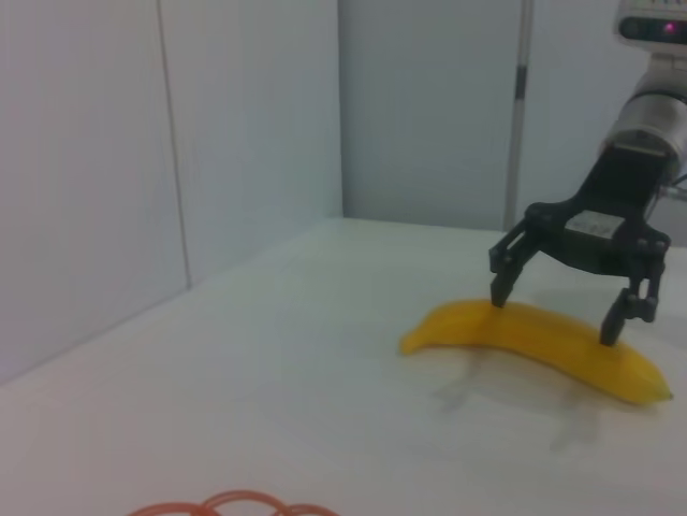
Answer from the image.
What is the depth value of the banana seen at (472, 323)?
~0.498 metres
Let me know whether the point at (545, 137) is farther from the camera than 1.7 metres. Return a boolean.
false
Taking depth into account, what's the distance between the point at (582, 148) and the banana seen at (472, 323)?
~0.424 metres
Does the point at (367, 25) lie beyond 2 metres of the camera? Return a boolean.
false
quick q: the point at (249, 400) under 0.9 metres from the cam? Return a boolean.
true
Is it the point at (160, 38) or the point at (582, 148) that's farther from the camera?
the point at (582, 148)
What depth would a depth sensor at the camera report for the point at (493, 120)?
~0.847 metres
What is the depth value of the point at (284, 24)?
~0.753 metres
